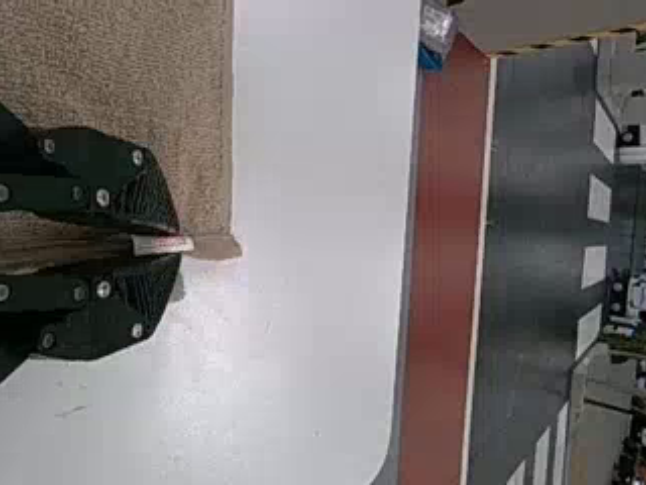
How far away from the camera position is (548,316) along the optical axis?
4.361 metres

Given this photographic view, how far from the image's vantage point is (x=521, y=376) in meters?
3.750

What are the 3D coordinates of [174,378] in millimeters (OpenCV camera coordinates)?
(-76, 70, 226)

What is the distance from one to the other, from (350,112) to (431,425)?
238.7 centimetres

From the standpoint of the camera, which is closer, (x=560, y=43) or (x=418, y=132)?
(x=418, y=132)

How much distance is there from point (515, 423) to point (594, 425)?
4055 mm

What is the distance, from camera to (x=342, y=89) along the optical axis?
1.020 feet

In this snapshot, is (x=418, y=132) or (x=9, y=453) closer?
(x=9, y=453)

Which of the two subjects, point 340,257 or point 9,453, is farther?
point 340,257

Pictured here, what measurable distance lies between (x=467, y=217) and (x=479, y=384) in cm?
117.9

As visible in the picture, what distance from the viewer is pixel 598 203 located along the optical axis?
6.190 meters

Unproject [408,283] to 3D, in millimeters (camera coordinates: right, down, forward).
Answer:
(404, 195, 2064)

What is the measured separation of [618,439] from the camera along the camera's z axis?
9.196m

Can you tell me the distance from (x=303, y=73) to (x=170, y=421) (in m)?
0.218

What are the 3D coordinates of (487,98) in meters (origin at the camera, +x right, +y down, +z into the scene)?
(1.016, -0.892, 2.683)

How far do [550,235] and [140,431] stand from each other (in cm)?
457.9

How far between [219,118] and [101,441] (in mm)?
167

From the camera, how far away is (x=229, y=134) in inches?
9.37

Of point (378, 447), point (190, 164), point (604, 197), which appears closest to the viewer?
point (190, 164)

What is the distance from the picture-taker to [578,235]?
523.9 cm

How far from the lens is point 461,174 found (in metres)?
2.436

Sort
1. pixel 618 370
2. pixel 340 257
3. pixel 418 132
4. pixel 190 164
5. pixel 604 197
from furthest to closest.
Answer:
pixel 618 370
pixel 604 197
pixel 418 132
pixel 340 257
pixel 190 164

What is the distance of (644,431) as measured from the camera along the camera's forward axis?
9945 mm
